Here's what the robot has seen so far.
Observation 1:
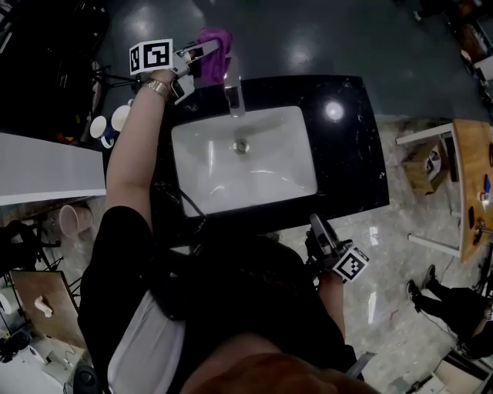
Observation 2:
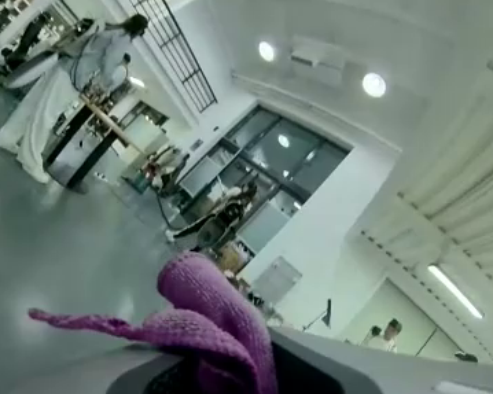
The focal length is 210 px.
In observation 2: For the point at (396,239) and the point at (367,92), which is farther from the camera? The point at (367,92).
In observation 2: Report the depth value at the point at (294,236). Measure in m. Roughly 4.16 meters.
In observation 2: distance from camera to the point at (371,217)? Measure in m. Roughly 2.98 meters.
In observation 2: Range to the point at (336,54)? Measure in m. Roughly 3.84 meters.
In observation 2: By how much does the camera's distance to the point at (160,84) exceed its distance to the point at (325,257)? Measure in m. Roughly 0.96 meters.
